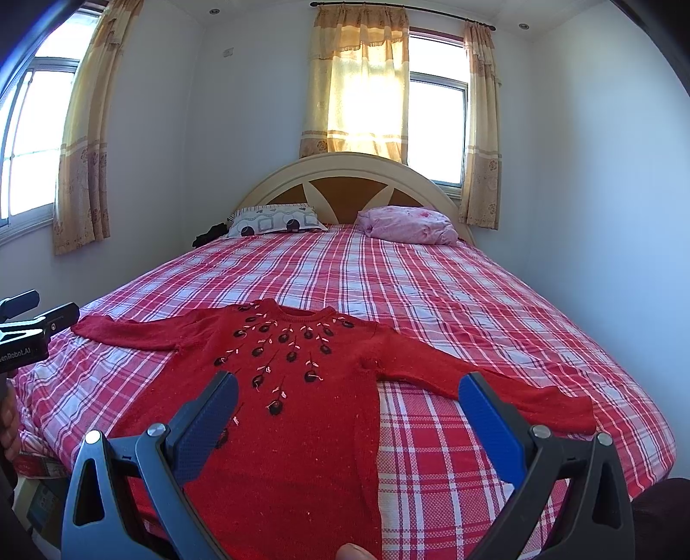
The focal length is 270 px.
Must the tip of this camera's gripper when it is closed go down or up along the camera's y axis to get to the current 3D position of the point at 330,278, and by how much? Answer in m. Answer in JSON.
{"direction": "up", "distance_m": 0.095}

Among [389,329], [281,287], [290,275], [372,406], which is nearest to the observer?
[372,406]

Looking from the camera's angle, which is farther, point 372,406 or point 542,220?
point 542,220

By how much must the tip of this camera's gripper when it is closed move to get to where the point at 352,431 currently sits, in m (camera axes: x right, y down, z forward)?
(0.005, 0.128, 0.163)

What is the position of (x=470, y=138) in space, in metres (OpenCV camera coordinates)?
(0.920, -1.192, 1.582)

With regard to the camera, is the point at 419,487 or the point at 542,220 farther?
the point at 542,220

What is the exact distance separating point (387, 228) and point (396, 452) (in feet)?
4.306

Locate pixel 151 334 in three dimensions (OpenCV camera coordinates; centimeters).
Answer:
(-42.7, 8.4, 45.5)

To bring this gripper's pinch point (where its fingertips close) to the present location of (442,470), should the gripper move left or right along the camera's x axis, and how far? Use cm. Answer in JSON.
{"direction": "right", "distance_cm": 10.7}

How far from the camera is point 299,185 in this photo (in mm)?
1844

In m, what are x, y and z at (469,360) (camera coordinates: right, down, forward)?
(0.233, 0.123, 0.461)

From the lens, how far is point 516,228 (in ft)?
6.005

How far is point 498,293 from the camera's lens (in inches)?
31.95

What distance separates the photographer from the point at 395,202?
1.835m

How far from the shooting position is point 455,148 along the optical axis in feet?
5.710

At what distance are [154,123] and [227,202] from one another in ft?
3.221

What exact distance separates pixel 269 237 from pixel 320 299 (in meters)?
0.894

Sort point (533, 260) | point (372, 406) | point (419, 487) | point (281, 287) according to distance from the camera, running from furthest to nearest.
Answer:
point (533, 260) → point (281, 287) → point (372, 406) → point (419, 487)

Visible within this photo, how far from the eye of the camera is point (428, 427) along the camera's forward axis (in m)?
0.301

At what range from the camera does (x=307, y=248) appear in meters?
1.177

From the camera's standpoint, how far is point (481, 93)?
139.9 cm

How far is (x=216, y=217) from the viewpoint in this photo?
6.589 ft

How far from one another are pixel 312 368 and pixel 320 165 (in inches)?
68.53

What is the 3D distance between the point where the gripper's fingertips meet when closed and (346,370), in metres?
0.290

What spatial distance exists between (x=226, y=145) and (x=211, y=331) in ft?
6.527

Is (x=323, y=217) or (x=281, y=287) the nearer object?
(x=281, y=287)

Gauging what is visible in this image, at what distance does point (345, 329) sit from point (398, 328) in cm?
11.7
